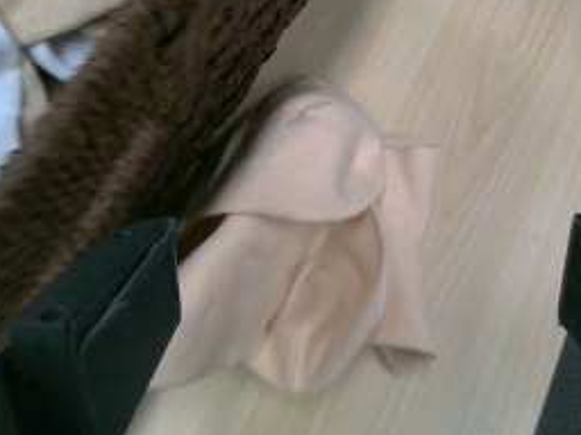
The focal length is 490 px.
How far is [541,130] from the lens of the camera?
0.734ft

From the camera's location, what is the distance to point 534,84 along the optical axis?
22.9 centimetres

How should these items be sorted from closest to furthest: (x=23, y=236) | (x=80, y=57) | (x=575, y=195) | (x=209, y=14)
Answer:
1. (x=23, y=236)
2. (x=209, y=14)
3. (x=80, y=57)
4. (x=575, y=195)

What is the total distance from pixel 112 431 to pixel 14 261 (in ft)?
0.14

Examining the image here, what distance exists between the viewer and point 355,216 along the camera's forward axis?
0.606 ft

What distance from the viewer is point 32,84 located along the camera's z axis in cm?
18.8

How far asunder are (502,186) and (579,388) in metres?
0.14

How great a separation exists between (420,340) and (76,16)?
0.570 feet

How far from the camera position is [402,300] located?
0.18m

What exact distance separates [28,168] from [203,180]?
11.6 centimetres

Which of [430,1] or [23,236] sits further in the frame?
[430,1]

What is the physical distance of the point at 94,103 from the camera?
9.2 centimetres

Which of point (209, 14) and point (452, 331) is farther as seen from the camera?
point (452, 331)

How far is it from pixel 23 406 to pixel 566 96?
249mm

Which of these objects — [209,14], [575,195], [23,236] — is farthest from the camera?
[575,195]

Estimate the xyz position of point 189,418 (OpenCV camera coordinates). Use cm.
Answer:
(-3.6, 7.3, 18.2)

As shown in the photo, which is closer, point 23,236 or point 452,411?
point 23,236

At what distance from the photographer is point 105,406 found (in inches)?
2.77

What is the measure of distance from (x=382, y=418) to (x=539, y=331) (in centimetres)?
7.7

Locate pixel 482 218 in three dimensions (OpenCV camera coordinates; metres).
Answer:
(0.084, 0.000, 0.211)

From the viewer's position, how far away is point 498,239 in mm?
209

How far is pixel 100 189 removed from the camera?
110mm

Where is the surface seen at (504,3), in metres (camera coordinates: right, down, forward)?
(0.107, -0.107, 0.237)
